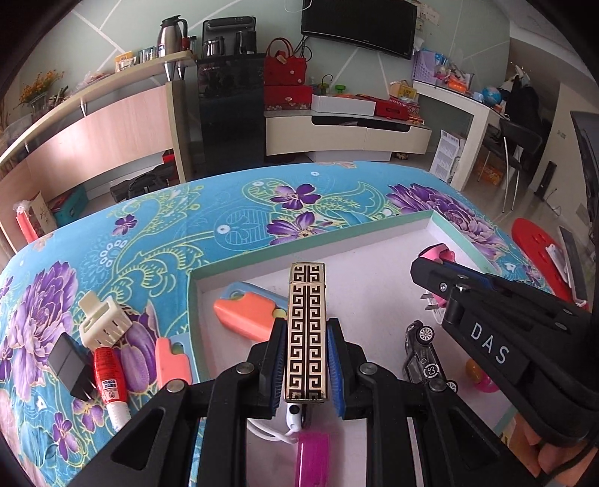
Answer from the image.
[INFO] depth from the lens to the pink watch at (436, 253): 145 mm
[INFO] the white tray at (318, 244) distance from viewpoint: 217 mm
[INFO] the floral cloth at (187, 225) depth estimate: 252 mm
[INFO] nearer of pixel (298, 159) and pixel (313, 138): pixel (313, 138)
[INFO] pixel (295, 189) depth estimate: 312 mm
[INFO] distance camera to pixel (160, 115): 870 mm
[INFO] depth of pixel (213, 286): 193 mm
